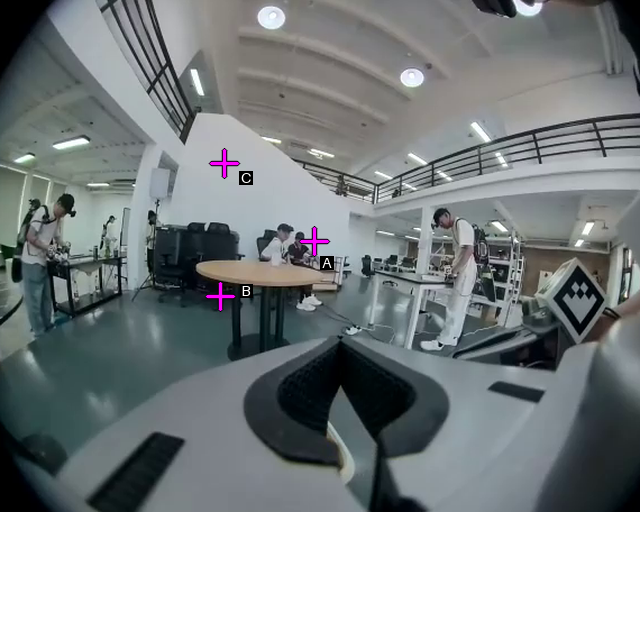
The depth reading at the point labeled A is 3.65 meters.
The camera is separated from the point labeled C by 2.96 meters.
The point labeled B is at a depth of 2.46 meters.
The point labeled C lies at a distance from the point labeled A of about 2.50 meters.
